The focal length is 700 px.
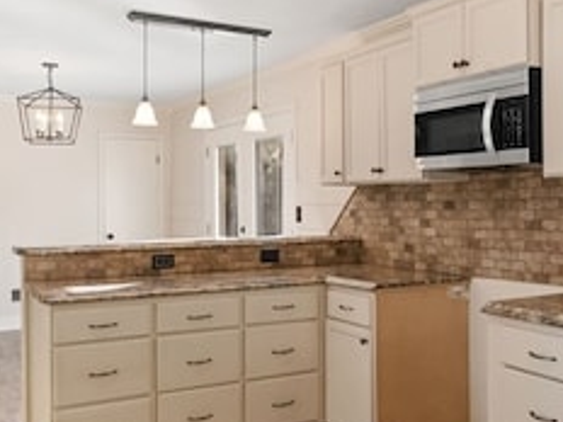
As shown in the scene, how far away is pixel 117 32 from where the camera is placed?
4.54 meters

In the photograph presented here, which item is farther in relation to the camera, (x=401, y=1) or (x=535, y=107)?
(x=401, y=1)

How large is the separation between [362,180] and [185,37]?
5.45 ft

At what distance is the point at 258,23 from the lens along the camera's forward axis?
425 cm

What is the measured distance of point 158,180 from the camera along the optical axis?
8.14 meters

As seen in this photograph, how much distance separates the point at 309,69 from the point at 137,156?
11.1ft

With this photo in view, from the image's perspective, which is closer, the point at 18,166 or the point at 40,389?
the point at 40,389

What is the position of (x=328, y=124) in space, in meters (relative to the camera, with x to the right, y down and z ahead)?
(0.30, -0.53, 4.26)

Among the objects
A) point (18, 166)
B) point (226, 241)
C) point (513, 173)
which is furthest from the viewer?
point (18, 166)

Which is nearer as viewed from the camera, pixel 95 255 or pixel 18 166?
pixel 95 255

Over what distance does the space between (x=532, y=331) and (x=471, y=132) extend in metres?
0.94

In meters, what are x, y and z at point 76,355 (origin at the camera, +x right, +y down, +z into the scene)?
(-0.91, 0.65, 3.26)

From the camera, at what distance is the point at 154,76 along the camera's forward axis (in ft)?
20.3

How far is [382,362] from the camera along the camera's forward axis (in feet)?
11.3

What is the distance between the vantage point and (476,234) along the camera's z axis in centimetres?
363

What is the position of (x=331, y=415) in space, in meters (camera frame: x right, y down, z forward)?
(0.28, 1.09, 3.76)

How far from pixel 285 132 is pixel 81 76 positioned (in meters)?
1.90

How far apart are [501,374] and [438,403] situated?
101cm

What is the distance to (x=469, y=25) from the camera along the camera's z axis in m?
3.07

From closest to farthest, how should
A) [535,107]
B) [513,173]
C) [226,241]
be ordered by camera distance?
[535,107]
[513,173]
[226,241]

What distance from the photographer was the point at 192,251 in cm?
401

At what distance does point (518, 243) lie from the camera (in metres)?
3.36

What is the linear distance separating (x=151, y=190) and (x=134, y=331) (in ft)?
16.0
